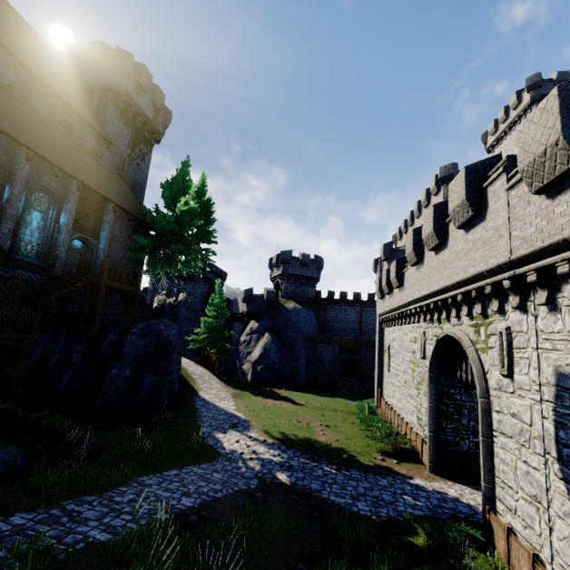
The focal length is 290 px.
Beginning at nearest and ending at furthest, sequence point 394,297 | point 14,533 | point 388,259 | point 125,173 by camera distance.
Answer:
point 14,533, point 394,297, point 125,173, point 388,259

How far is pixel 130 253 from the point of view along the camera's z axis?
21383mm

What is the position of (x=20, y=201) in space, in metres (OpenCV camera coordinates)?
(-12.81, -4.05, 13.95)

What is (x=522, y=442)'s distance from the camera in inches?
315

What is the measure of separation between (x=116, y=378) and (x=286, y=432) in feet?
35.3

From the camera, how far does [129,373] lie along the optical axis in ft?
58.1

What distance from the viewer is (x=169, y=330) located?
1947 centimetres

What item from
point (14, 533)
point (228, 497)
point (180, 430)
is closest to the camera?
point (14, 533)

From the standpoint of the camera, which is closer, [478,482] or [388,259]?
[478,482]

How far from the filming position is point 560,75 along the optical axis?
34.3 metres

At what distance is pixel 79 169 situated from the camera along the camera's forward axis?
17724mm

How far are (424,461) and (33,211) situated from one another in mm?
23822

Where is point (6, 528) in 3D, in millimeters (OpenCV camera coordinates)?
(-5894, 5167, 6142)

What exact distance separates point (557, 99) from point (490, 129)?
48.4 metres

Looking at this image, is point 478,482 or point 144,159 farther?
point 144,159

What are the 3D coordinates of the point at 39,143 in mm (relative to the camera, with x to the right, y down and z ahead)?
(-12861, -7379, 15088)

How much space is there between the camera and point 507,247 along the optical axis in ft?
27.1

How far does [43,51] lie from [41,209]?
1347 centimetres

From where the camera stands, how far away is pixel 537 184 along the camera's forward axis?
681cm

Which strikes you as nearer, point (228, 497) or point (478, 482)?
point (228, 497)

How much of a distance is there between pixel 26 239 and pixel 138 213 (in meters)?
9.00

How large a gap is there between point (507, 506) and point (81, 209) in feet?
78.7

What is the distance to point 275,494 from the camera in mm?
10774
